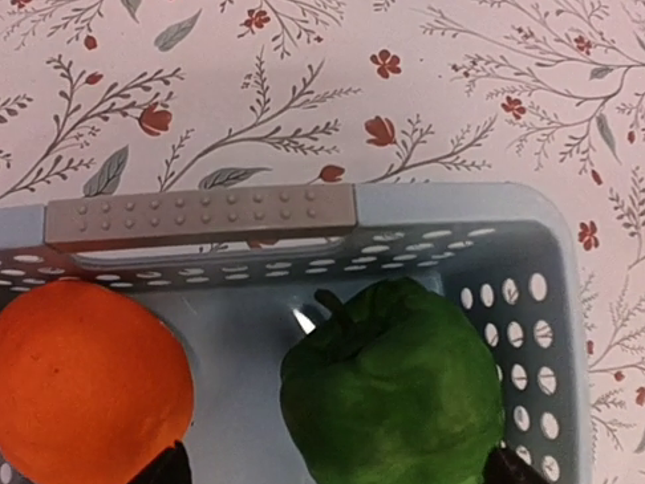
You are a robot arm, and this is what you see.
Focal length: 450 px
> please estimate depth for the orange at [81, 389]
The camera is separated from the orange at [81, 389] by 10.7 centimetres.
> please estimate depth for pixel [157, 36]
The camera is separated from pixel [157, 36] by 20.3 centimetres.
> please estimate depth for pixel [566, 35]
The camera is separated from pixel [566, 35] by 24.4 centimetres.
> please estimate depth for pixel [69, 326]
The camera is separated from pixel [69, 326] by 11.2 centimetres.
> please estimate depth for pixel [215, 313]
The camera is separated from pixel [215, 313] by 18.0 centimetres.
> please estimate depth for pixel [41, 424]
The camera is separated from pixel [41, 424] by 10.2 centimetres.
